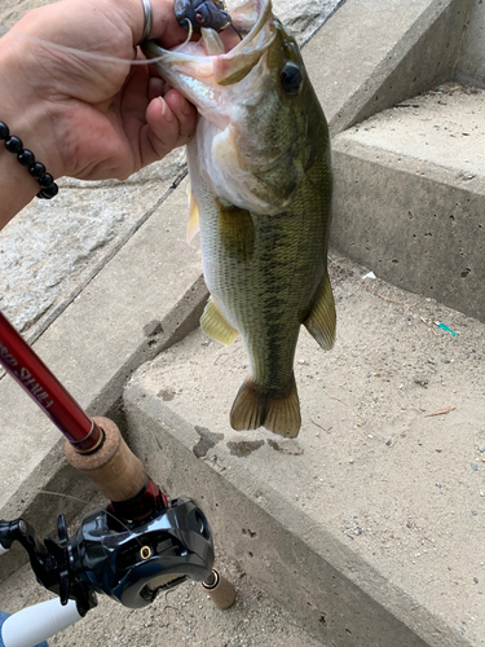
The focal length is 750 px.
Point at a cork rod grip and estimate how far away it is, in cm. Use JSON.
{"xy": [110, 465], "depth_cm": 39.4}
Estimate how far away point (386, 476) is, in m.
0.497
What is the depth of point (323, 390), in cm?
56.2
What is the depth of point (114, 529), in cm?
39.6
